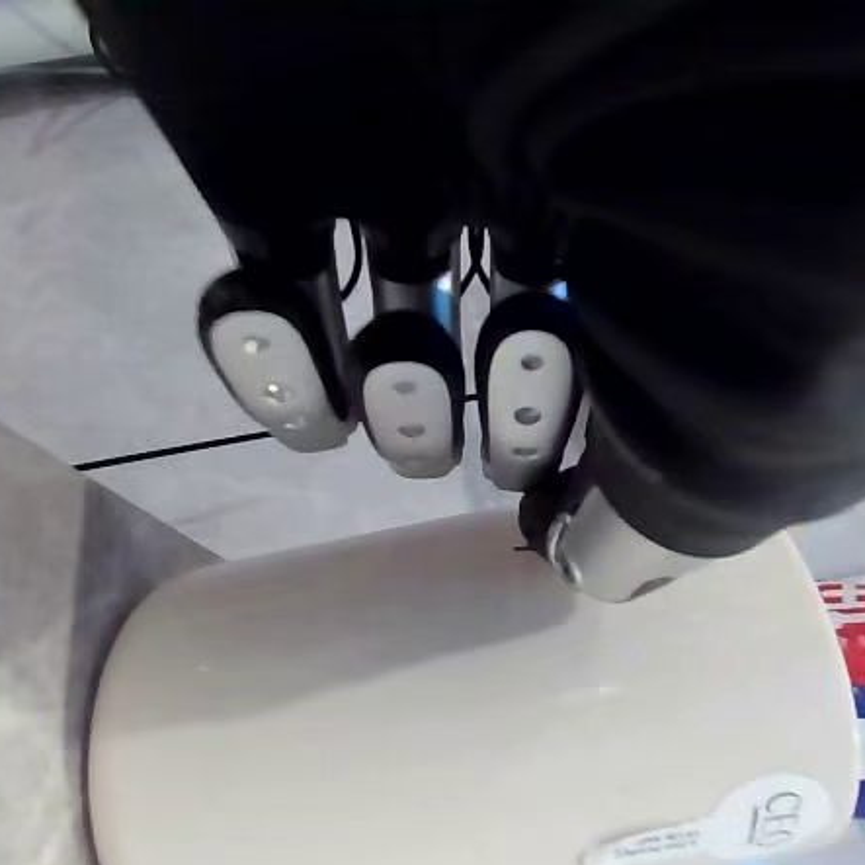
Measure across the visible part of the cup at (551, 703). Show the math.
Physical span ≈ 14.8 cm
Opposite edges: (87, 797), (839, 645)
Apparent span = √((839 - 87)² + (797 - 645)²) = 767 px
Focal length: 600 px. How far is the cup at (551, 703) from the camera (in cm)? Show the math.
Depth = focal length · physical span / apparent span = 600 · 14.8 / 767 = 11.6 cm
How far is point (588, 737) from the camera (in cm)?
11.2
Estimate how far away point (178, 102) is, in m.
0.067
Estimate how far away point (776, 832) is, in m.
0.119
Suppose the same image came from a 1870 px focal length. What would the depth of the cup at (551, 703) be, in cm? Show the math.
Depth = focal length · physical span / apparent span = 1870 · 14.8 / 767 = 36.1 cm
